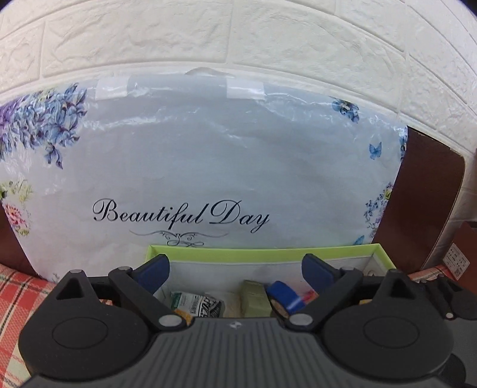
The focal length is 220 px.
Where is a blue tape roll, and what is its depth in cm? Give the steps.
Pixel: (283, 294)
Edges: (279, 304), (292, 289)
Size in pixels = sqrt((292 - 279)**2 + (304 - 289)**2) = 20 px
True size ~ 2.0 cm
Depth = focal length * true size / size in pixels = 220 * 2.0 / 20 = 22.0 cm
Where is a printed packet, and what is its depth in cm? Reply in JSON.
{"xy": [199, 303], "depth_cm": 22.2}
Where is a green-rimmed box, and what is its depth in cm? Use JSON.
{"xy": [261, 251], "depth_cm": 22.3}
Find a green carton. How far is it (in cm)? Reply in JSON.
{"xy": [254, 298], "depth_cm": 22.0}
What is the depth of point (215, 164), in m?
0.18
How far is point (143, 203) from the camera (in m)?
0.19
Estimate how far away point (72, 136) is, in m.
0.15
